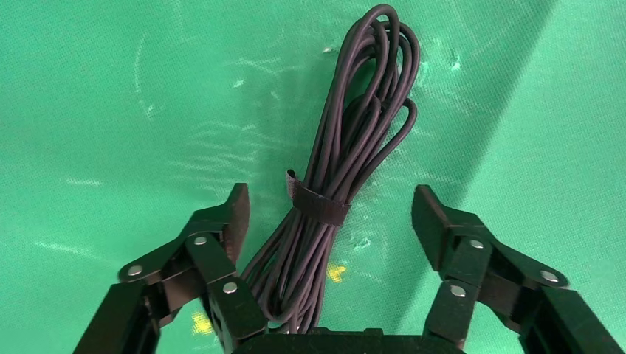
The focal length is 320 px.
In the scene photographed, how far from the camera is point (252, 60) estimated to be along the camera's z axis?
16.6cm

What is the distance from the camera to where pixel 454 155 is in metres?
0.176

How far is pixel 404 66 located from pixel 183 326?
0.639ft

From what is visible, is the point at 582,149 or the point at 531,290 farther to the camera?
the point at 582,149

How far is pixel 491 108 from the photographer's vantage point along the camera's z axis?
0.170 meters

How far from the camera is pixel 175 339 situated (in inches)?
7.82

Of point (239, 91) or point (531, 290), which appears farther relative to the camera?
point (239, 91)

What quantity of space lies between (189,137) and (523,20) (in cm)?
18.4

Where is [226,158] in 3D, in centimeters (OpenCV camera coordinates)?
(-4.8, -1.2, 17.6)

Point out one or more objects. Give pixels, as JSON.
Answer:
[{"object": "data cable", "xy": [347, 155]}]

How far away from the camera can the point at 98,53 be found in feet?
0.539

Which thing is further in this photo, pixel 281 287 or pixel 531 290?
pixel 281 287

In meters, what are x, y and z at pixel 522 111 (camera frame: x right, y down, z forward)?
(0.112, -0.037, 0.171)

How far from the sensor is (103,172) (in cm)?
17.7

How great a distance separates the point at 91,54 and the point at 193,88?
55 mm

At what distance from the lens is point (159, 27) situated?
0.532 feet

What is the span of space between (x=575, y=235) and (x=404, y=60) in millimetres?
144

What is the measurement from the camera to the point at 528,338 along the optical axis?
3.84 inches
